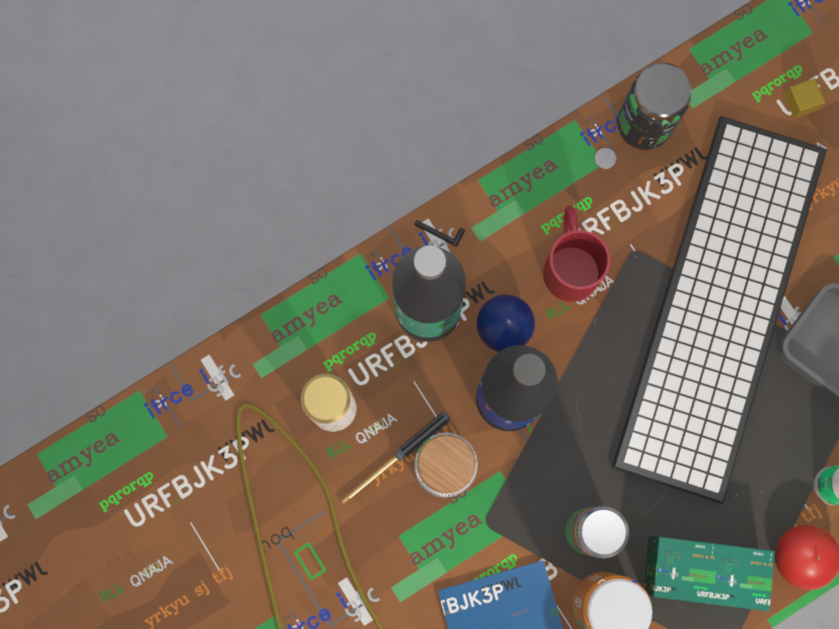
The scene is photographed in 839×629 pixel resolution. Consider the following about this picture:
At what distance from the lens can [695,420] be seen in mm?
1557

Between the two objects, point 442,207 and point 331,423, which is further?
point 442,207

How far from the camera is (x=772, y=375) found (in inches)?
62.28

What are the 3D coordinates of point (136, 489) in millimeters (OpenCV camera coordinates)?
(-323, 199, 1564)

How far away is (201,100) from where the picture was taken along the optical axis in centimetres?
226.7

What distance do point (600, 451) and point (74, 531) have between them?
0.605 m

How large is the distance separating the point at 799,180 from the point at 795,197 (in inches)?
0.83

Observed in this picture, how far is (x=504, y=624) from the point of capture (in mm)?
1533

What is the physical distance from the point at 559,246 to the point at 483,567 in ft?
1.229

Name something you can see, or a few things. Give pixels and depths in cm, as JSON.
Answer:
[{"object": "mug", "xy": [575, 261], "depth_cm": 160.0}, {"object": "hex key", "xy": [441, 234], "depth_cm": 160.2}]

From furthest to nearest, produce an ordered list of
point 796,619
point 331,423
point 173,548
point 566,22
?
point 566,22 > point 796,619 > point 173,548 > point 331,423

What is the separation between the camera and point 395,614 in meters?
1.543

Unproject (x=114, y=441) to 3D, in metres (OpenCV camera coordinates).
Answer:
(-0.350, 0.146, 1.573)

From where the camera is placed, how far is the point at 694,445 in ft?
5.095

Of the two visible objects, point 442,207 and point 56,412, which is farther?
point 56,412

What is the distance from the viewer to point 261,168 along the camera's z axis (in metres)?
2.249

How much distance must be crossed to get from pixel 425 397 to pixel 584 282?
22.8cm

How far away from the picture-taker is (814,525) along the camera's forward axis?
155.8 cm
